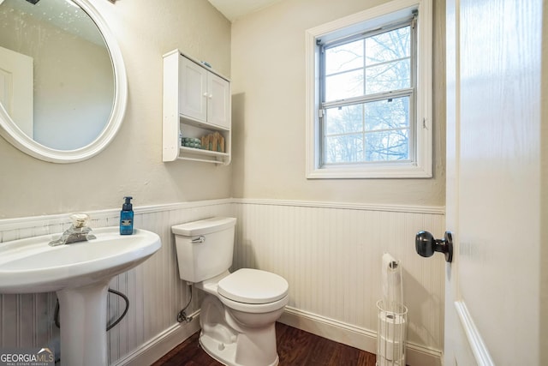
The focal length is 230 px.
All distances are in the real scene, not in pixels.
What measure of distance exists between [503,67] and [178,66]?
1.53 metres

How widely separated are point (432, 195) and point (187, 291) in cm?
170

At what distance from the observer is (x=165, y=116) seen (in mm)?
1456

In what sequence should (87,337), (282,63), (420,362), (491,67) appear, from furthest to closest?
(282,63) → (420,362) → (87,337) → (491,67)

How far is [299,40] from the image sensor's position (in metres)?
1.74

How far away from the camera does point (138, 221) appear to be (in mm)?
1311

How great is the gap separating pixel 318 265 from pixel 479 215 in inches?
55.1

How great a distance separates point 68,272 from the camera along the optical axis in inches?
26.9

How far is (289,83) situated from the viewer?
1773mm

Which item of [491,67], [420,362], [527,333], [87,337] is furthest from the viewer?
[420,362]

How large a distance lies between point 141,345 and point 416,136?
6.74 feet

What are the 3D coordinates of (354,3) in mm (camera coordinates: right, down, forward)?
(540, -1200, 1538)

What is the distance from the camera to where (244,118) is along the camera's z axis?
1959 mm

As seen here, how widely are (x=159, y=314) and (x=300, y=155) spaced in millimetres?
1398

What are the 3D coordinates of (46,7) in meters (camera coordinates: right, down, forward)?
(-1.00, -0.77, 1.02)

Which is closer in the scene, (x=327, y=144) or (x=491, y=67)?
(x=491, y=67)

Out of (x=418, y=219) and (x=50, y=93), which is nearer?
(x=50, y=93)

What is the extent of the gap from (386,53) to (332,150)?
73cm

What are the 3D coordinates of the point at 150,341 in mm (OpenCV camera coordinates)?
(-732, 937, 1364)

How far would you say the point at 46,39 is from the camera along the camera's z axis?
1.01 meters

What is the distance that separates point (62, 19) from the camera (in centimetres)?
106

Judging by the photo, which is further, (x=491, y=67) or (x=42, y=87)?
(x=42, y=87)

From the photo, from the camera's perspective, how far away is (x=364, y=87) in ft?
5.32
